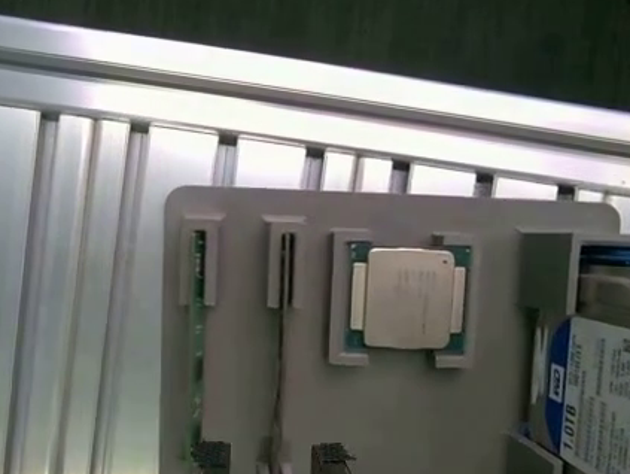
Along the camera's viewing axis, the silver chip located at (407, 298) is twenty-five centimetres out.
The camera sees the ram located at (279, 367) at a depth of twenty-six centimetres.
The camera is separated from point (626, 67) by one hundred twenty-four centimetres.
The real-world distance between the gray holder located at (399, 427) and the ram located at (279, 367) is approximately six centimetres.
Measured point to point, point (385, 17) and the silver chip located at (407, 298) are ninety-nine centimetres apart.
